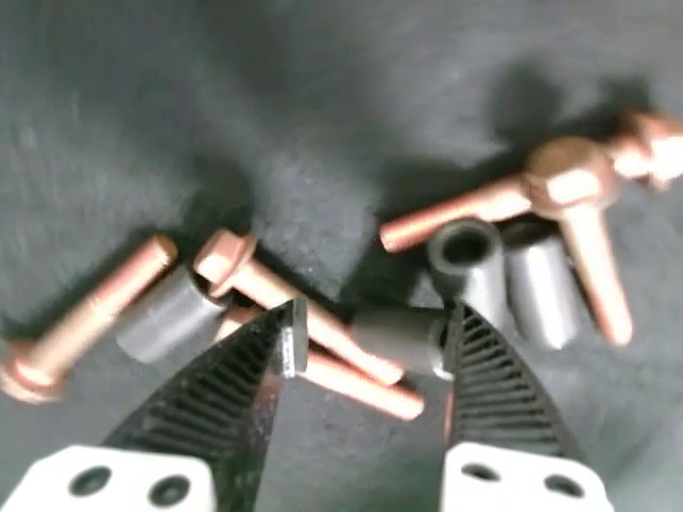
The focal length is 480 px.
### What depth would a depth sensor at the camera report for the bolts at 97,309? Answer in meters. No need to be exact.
0.15

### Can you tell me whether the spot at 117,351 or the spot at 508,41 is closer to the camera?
spot at 508,41

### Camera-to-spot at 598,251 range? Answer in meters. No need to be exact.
0.12

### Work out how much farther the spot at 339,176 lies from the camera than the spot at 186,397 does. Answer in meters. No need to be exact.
0.04

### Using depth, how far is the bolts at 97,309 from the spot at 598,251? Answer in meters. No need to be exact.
0.14

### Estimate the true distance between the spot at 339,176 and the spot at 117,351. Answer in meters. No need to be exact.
0.10

